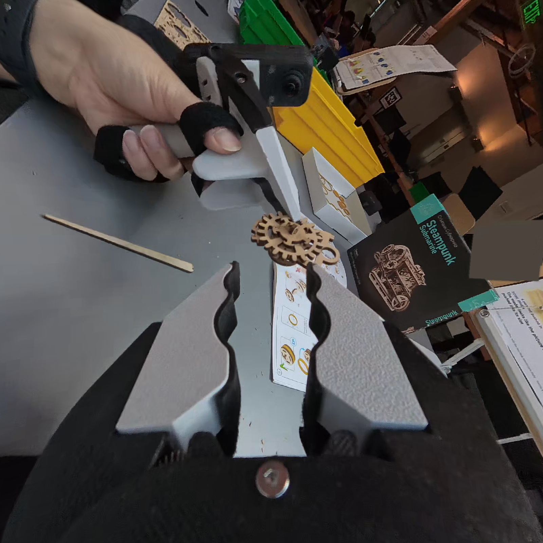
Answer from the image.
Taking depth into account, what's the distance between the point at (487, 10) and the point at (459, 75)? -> 85 cm.
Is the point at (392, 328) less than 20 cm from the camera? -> Yes.
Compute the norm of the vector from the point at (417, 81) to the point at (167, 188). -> 628 cm.
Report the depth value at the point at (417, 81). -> 497 cm.
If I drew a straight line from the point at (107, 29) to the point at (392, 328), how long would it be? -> 24 cm.
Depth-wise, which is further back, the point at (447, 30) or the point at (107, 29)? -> The point at (447, 30).
